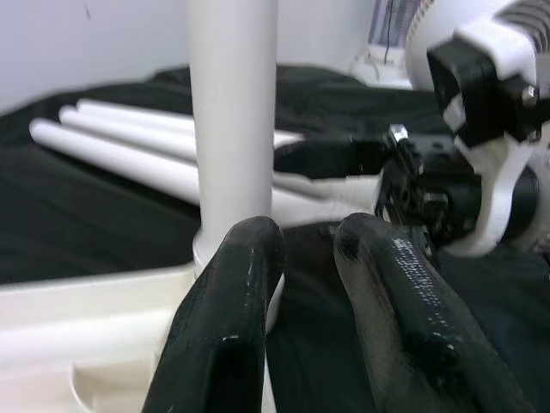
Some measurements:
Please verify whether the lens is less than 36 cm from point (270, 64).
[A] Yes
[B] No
[A] Yes
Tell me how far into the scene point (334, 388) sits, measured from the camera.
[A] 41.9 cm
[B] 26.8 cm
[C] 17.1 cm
[C] 17.1 cm
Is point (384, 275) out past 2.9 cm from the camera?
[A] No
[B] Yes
[B] Yes
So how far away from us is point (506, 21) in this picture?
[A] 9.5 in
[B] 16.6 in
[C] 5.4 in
[C] 5.4 in
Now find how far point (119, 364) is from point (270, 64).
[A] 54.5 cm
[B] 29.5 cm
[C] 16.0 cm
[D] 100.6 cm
[C] 16.0 cm
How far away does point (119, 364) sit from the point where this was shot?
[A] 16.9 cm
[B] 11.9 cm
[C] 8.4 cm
[A] 16.9 cm
